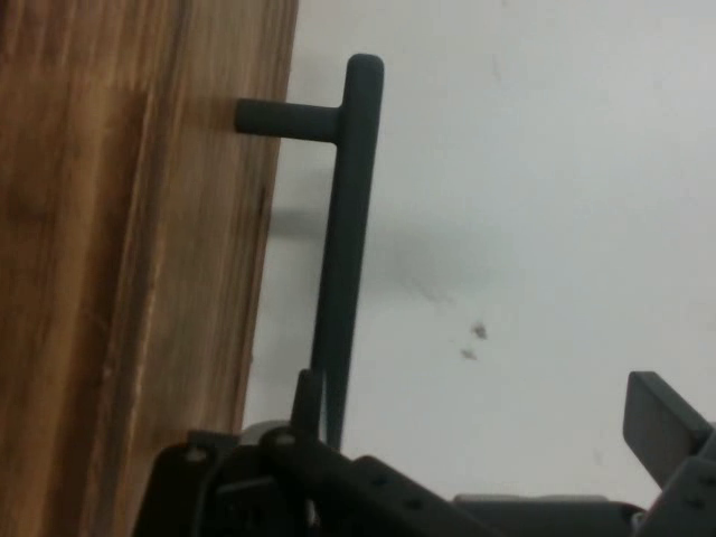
(1) In this image, which is closer: the spot at pixel column 102, row 116 or the spot at pixel column 344, row 30?
Solution: The spot at pixel column 102, row 116.
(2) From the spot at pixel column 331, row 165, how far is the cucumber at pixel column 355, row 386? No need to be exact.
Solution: I'd need a view that shows the cucumber, and this one doesn't.
(3) what is distance of the spot at pixel column 555, row 71 to the camera
No need to be exact.
Solution: 333mm.
(4) Looking at this photo, what's the depth of the black handle bar? No need to be exact.
Solution: 254mm.
